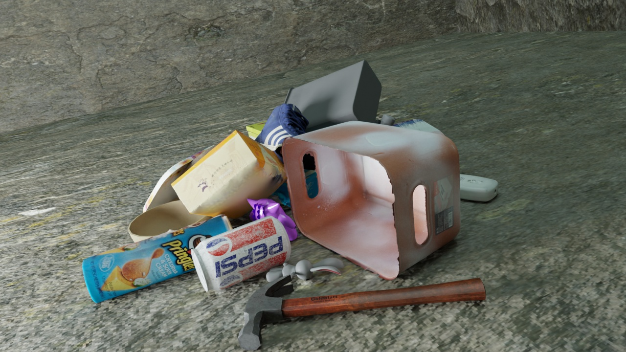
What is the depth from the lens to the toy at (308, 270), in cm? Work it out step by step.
Opposite edges: (266, 272), (343, 266)
True size across the view ≈ 11.2 cm
Size in pixels = √((343 - 266)² + (272 - 266)²) = 77 px
Focal length ≈ 450 px
Depth = focal length · true size / size in pixels = 450 · 11.2 / 77 = 65.5 cm
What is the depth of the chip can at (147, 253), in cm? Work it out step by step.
Opposite edges: (83, 278), (231, 228)
True size across the view ≈ 25.0 cm
Size in pixels = √((231 - 83)² + (278 - 228)²) = 156 px
Depth = focal length · true size / size in pixels = 450 · 25.0 / 156 = 72.1 cm
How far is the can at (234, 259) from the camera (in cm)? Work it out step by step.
Opposite edges: (196, 271), (288, 236)
True size across the view ≈ 15.0 cm
Size in pixels = √((288 - 196)² + (271 - 236)²) = 98 px
Depth = focal length · true size / size in pixels = 450 · 15.0 / 98 = 68.9 cm
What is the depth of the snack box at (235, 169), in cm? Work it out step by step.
Opposite edges: (190, 213), (268, 148)
True size across the view ≈ 18.1 cm
Size in pixels = √((268 - 190)² + (213 - 148)²) = 102 px
Depth = focal length · true size / size in pixels = 450 · 18.1 / 102 = 79.9 cm
